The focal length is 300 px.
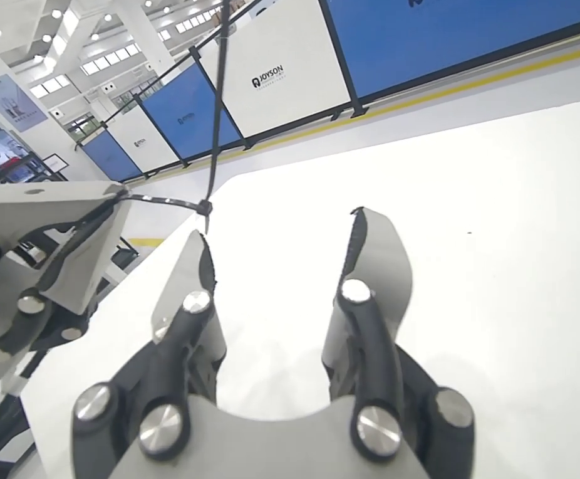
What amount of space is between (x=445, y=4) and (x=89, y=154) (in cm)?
470.2

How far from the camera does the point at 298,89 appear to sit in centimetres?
229.9

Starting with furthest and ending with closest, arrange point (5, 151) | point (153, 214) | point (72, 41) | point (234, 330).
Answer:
point (72, 41)
point (5, 151)
point (153, 214)
point (234, 330)

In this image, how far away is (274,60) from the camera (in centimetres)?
220.6

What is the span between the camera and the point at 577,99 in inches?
45.34

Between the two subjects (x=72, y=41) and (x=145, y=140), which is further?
(x=72, y=41)

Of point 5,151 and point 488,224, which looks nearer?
point 488,224

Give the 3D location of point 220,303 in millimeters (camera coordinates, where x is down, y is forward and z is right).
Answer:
(80, 359, -86)

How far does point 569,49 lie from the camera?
1.456 meters

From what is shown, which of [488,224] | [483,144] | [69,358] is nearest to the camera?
[488,224]

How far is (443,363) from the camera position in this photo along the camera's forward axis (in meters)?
0.201

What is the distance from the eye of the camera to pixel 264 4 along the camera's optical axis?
6.431 ft

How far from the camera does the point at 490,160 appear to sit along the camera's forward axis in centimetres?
32.8

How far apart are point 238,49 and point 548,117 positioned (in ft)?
8.162

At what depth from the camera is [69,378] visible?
380mm

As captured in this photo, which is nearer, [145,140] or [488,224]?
[488,224]

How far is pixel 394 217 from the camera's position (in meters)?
0.330

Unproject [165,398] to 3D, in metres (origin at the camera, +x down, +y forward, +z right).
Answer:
(0.035, 0.062, -0.027)

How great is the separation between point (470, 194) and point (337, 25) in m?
2.114

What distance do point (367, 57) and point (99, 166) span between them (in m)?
4.294

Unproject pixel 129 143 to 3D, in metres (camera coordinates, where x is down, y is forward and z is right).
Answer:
(-1.294, 3.651, -2.115)

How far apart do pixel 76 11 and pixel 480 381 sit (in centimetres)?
747.3

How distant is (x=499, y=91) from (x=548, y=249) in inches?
65.60
